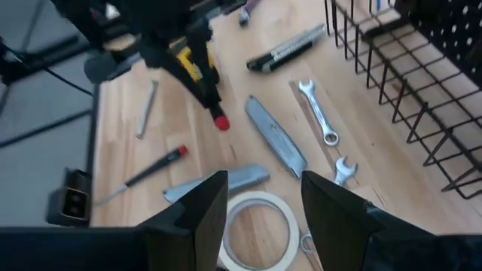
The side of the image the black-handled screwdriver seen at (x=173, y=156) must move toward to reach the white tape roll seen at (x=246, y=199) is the right.
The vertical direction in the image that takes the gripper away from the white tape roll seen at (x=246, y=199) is up.
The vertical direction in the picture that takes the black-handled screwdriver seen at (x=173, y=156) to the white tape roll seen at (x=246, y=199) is down.
